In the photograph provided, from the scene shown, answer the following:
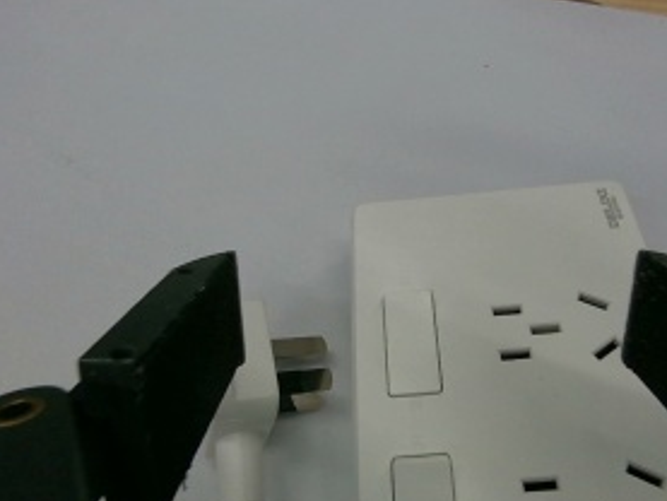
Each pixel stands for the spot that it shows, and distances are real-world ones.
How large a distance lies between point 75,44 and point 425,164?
8.22 inches

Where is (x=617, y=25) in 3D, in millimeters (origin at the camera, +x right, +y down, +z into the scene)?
(133, -105, 230)

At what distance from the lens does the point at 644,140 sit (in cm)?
19.1

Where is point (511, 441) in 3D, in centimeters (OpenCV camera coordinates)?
(4.2, 4.5, 12.0)

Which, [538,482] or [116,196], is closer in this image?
[538,482]

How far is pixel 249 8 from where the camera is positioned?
0.937 ft

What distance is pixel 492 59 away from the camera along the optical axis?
0.231 m

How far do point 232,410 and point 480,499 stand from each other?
6.1 cm

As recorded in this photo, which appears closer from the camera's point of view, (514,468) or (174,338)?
(174,338)

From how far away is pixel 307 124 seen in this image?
0.748 ft

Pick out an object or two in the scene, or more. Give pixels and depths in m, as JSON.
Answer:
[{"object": "white power strip", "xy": [502, 379], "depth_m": 0.128}, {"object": "white plug", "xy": [258, 381], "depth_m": 0.132}]

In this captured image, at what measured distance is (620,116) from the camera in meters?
0.200

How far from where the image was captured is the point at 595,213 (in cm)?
14.9

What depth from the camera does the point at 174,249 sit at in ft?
0.661

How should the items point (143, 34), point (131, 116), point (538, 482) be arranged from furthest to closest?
point (143, 34) → point (131, 116) → point (538, 482)

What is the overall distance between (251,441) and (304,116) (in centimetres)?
14.4

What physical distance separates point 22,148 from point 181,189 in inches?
3.45

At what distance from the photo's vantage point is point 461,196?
6.39 inches
